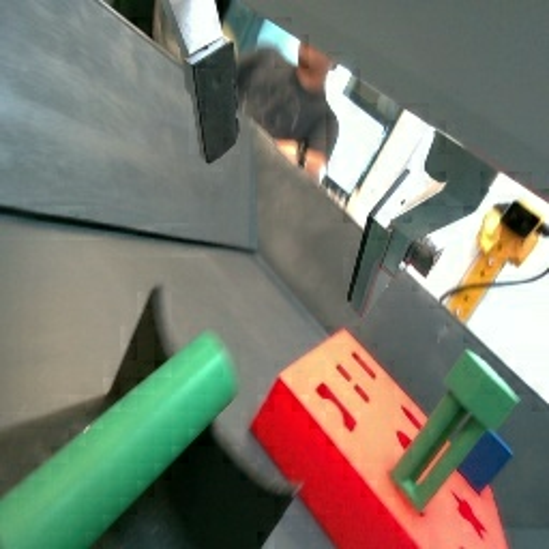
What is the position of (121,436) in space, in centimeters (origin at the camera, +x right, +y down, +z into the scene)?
(-6.2, 5.1, 14.0)

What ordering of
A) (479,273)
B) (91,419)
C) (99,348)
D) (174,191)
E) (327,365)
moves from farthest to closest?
(479,273), (174,191), (327,365), (99,348), (91,419)

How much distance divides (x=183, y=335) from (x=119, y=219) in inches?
5.33

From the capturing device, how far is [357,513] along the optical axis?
0.836 feet

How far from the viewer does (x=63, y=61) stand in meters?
0.343

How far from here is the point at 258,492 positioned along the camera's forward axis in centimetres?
16.6

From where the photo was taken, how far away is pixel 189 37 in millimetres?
133

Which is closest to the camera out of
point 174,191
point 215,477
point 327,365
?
point 215,477

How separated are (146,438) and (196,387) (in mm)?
27

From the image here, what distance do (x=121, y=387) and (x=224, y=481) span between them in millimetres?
85

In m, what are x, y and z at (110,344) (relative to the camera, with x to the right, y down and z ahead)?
(-0.124, 0.041, 0.261)

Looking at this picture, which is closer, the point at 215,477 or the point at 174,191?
the point at 215,477

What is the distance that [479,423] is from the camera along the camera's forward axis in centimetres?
24.5

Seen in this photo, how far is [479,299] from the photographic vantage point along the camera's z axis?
21.50 inches

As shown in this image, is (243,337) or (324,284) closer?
(243,337)

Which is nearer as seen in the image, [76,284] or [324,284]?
[76,284]

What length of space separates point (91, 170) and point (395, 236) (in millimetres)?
348

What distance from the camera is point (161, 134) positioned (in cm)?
45.7

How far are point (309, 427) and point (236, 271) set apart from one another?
28.6 centimetres

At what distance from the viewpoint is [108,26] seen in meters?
0.400

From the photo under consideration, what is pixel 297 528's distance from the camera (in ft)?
0.823

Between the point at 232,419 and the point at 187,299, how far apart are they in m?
0.130

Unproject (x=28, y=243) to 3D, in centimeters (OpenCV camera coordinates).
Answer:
(-20.2, -2.0, 28.0)
